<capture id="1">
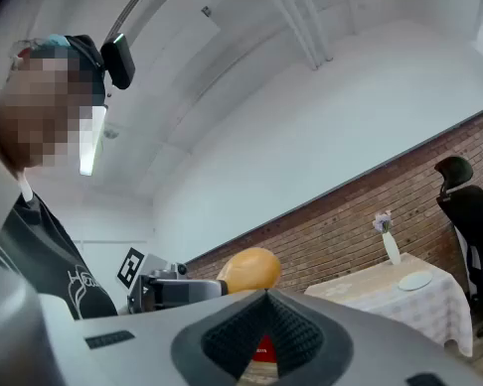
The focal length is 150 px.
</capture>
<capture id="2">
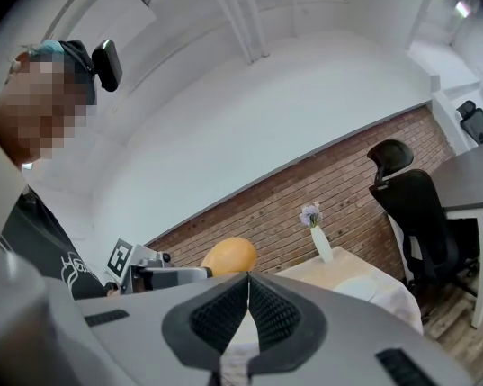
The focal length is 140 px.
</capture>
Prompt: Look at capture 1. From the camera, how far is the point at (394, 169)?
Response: Around 87.3 cm.

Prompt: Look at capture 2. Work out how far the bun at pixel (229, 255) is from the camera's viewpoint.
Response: Around 16.2 cm.

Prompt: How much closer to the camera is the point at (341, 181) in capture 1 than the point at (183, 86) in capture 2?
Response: 48.7 cm.

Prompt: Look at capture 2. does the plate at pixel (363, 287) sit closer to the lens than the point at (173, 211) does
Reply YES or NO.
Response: YES.

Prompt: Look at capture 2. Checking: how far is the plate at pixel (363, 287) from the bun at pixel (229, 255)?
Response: Around 46.6 cm.

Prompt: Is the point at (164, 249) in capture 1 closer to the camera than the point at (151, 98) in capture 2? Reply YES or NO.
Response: NO.

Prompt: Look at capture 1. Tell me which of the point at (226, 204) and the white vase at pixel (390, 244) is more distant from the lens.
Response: The point at (226, 204).

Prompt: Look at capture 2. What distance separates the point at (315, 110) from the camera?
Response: Around 97.5 cm.

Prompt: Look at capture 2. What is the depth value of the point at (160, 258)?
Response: Around 20.7 cm.

